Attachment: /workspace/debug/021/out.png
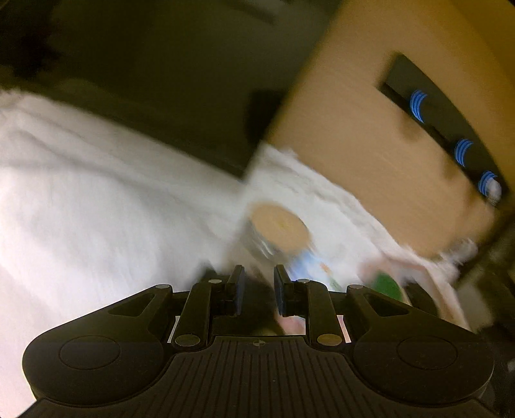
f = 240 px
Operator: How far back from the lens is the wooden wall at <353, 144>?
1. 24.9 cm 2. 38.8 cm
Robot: 2.
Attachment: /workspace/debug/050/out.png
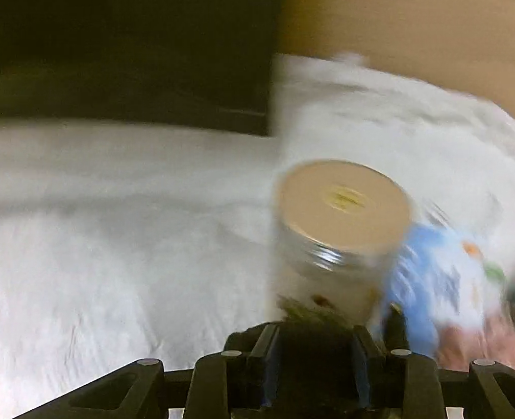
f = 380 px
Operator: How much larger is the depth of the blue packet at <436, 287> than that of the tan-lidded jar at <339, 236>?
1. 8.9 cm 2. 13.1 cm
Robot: 1.
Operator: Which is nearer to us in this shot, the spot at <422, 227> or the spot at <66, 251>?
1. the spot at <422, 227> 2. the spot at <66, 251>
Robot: 2.
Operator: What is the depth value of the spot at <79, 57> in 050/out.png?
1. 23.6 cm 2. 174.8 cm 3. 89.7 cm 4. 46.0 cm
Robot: 1.
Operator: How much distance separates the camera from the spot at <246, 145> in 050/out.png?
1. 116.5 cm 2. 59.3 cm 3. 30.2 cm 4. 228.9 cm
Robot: 3.
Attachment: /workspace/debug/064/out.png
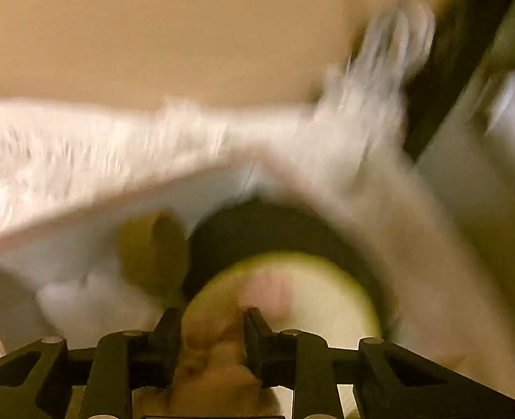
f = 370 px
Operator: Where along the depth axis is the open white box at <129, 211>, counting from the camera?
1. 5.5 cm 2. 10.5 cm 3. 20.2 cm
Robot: 3.
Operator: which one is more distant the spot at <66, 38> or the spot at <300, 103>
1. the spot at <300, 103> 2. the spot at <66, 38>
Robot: 1.
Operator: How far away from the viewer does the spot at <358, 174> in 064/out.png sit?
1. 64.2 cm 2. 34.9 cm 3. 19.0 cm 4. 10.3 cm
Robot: 2.
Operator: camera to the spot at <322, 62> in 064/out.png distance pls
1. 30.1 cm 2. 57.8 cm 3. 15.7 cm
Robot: 1.
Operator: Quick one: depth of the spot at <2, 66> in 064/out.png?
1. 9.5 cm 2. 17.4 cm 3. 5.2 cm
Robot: 2.
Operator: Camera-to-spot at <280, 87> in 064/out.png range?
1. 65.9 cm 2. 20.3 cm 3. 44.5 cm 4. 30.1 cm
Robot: 4.
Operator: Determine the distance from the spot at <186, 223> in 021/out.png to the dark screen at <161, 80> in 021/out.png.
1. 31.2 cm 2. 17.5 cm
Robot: 2.
